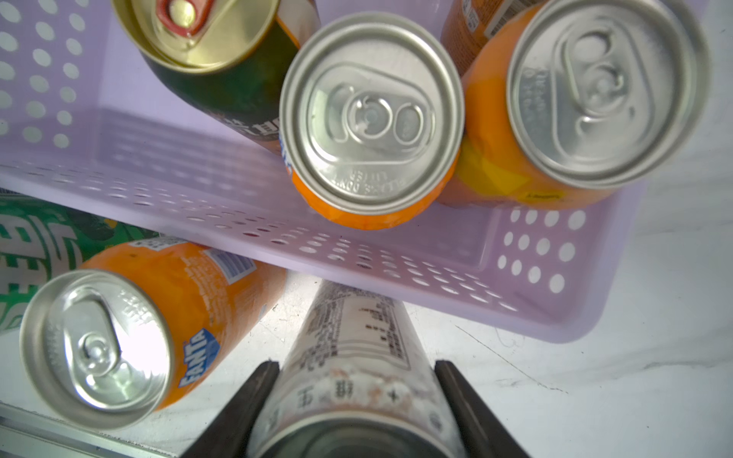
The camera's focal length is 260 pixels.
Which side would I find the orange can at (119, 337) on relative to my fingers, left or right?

Left

